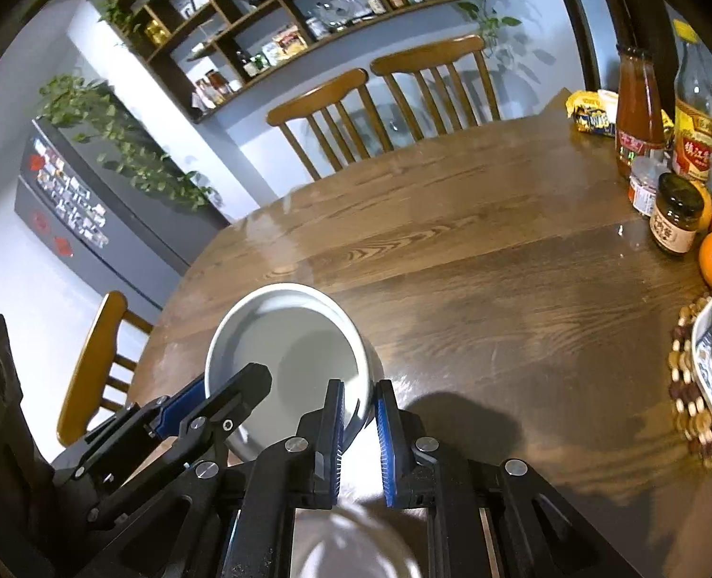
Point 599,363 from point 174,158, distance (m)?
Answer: 1.64 m
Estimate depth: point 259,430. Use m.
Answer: 0.14 m
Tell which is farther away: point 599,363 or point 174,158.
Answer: Point 174,158
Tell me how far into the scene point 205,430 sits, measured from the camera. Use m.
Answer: 0.09 m
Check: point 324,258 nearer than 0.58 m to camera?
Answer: Yes
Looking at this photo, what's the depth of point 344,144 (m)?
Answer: 1.09 m
